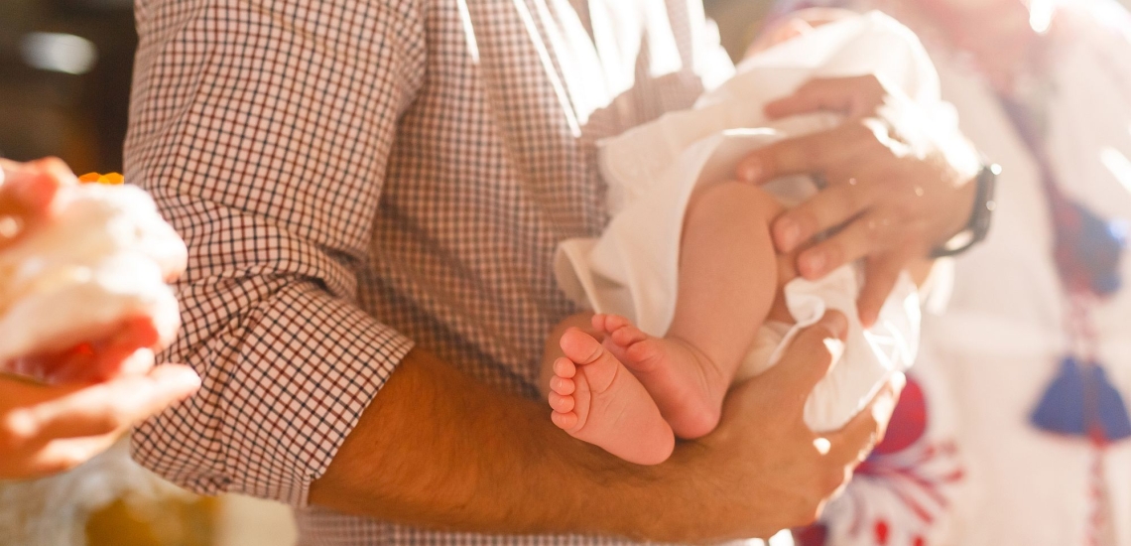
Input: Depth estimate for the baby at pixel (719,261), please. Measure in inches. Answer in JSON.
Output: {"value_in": 20.4}
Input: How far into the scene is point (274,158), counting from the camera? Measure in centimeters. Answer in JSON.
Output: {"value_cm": 48.9}
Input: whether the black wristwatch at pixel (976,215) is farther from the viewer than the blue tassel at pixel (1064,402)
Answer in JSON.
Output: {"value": false}
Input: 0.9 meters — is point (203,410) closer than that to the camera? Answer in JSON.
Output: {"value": true}
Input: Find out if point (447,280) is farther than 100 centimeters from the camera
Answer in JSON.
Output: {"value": false}
